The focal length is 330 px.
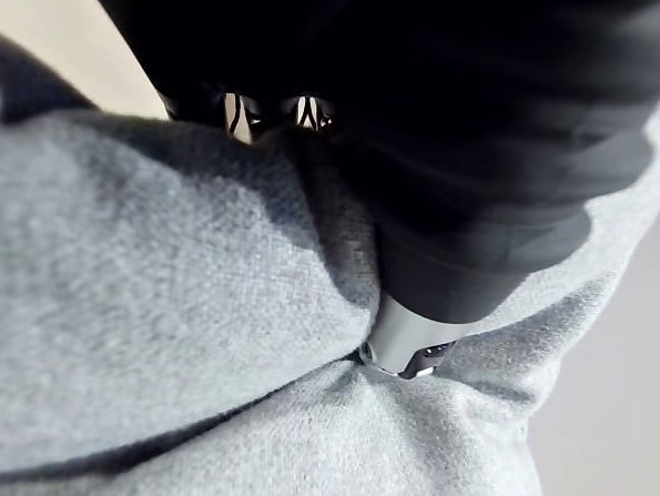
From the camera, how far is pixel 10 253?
0.168ft

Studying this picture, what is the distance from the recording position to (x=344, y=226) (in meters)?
0.069

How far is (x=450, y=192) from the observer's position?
6.0 cm

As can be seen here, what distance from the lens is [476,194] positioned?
5.7 centimetres

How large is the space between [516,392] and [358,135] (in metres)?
0.097

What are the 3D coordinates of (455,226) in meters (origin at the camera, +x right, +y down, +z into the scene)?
(0.024, -0.004, 0.062)

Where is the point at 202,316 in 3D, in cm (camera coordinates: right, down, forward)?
(-2.4, 1.3, 6.4)

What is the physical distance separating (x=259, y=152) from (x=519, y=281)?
6.0cm

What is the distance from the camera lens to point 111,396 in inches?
2.40

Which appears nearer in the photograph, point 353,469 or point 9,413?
point 9,413

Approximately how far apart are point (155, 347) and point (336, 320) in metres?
0.033

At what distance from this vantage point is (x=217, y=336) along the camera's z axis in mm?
66

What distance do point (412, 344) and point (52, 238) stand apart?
70 mm

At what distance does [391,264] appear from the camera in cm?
7.0

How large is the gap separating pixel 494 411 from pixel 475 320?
0.166 ft

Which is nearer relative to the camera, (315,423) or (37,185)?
(37,185)

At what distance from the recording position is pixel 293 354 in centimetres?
6.8

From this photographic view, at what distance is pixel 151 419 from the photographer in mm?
67

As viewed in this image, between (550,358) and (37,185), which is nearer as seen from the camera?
(37,185)

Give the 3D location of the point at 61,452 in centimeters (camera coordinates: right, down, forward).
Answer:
(-4.8, 3.6, 6.1)

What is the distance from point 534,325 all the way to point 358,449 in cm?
6.6
